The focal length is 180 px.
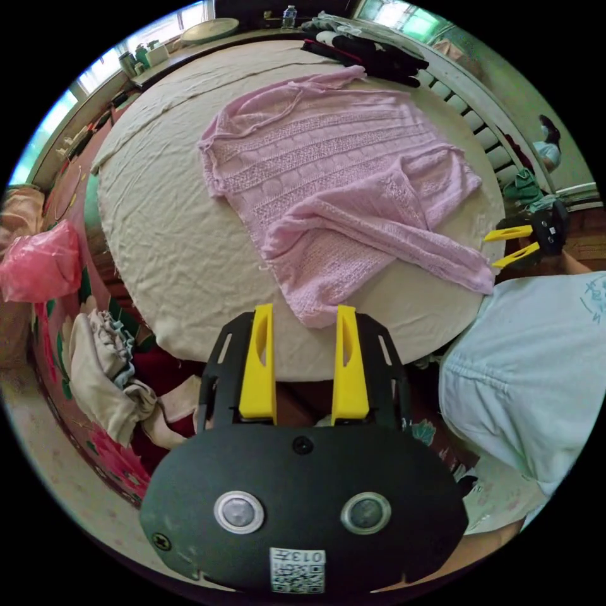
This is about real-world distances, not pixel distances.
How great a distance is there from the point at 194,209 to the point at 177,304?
13.3cm

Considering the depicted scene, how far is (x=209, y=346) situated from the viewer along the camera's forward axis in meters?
0.207

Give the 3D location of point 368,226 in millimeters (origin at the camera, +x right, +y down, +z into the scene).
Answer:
(80, -104, 208)

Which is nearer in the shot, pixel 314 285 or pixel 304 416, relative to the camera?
pixel 314 285

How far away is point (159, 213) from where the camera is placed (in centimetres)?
18.6

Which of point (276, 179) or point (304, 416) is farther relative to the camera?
point (304, 416)

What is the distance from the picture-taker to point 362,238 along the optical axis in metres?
0.216

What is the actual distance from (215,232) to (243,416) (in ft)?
0.722

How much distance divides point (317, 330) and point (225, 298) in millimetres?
124

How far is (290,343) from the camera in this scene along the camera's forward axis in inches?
8.76

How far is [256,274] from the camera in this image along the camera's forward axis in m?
0.212

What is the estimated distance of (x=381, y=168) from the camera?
224mm

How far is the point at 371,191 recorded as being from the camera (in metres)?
0.207

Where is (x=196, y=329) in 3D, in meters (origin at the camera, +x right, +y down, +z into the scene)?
(-0.144, 0.030, 0.203)

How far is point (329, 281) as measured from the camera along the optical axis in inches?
8.65

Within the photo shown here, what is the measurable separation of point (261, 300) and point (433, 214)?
314 millimetres

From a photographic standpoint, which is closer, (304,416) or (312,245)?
(312,245)

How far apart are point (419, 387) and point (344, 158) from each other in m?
0.500

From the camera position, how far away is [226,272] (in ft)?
0.678

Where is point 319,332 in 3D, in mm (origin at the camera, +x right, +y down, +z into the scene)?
(16, 34, 228)

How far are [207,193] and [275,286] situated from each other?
169 mm
